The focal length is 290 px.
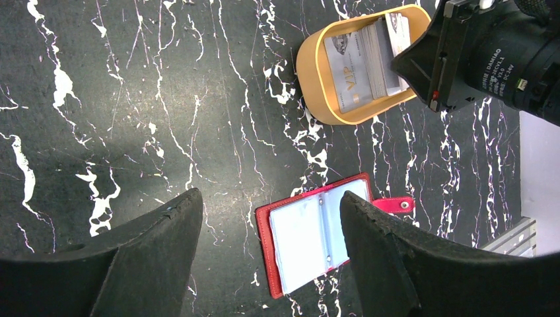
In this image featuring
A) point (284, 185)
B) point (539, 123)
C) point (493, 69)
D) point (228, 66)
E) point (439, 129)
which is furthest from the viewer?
point (539, 123)

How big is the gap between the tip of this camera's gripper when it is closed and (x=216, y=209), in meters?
0.140

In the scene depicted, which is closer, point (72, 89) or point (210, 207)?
point (72, 89)

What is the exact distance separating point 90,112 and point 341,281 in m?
0.329

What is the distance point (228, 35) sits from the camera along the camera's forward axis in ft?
0.880

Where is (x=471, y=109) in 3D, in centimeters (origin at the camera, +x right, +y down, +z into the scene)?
(32.8, -8.7, 47.2)

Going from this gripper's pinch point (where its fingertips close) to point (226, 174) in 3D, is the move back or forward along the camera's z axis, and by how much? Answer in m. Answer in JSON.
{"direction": "forward", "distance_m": 0.128}

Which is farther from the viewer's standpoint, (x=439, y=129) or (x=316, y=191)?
(x=439, y=129)

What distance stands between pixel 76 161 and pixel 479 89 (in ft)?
1.032

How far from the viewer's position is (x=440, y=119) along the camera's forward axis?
17.11 inches

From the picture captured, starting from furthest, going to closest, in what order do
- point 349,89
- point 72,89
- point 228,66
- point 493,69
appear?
point 349,89, point 228,66, point 72,89, point 493,69

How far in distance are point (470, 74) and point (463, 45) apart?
0.084 ft

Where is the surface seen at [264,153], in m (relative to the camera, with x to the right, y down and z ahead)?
(-0.011, -0.008, 0.295)

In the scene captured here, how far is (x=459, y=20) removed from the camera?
0.622ft

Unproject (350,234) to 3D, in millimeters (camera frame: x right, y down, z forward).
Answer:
(34, 33, 128)

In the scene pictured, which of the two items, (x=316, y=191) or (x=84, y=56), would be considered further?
(x=316, y=191)

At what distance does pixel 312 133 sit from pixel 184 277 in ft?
0.762

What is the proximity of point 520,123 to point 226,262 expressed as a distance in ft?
2.076

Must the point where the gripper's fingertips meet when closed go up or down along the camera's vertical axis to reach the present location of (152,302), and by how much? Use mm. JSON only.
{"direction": "down", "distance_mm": 27}

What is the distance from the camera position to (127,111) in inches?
9.16

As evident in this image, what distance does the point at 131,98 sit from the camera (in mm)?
233

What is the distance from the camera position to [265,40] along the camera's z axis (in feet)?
0.938

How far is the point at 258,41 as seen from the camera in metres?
0.283

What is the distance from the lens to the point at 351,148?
351 mm

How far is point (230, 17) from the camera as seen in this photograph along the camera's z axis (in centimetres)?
26.7

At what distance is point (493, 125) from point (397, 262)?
22.51 inches

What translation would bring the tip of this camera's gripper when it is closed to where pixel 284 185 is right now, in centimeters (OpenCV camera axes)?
(1.3, 0.8, 16.0)
